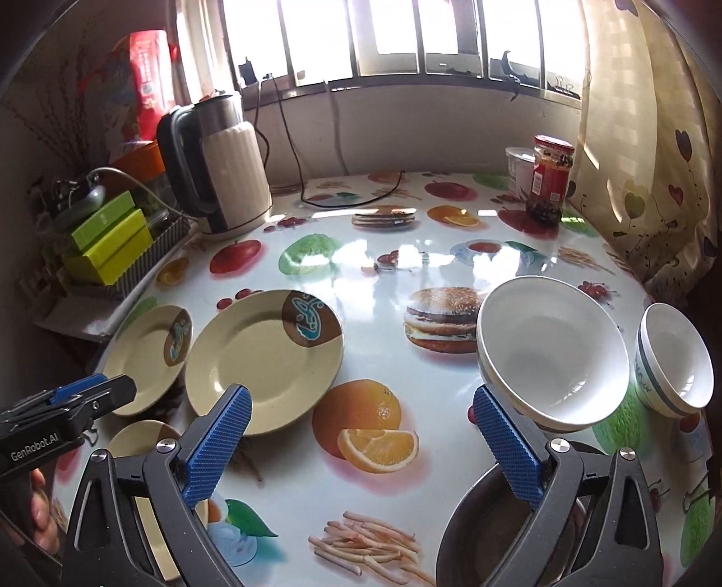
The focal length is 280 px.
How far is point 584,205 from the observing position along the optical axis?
41.2cm

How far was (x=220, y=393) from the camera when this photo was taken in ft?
0.673

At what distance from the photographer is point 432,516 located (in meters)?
0.133

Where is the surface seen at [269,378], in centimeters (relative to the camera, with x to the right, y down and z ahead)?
(-7.5, 5.9, 21.3)

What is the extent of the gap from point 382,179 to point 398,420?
1.593 ft

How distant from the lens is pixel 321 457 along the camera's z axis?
17.1cm

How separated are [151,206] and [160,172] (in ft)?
0.259

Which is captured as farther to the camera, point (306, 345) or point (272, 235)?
point (272, 235)

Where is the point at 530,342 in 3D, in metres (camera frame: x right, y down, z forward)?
(0.114, 0.024, 0.160)

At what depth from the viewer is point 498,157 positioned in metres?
0.504

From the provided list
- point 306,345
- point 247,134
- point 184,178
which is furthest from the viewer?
point 247,134

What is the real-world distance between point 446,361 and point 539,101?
618mm

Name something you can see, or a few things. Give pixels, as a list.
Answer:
- dark bowl (487, 538)

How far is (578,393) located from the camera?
13.1cm

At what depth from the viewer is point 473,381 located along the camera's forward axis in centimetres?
19.8

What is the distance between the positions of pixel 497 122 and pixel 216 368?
0.665 m

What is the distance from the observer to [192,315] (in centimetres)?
29.0

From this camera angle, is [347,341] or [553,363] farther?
[347,341]
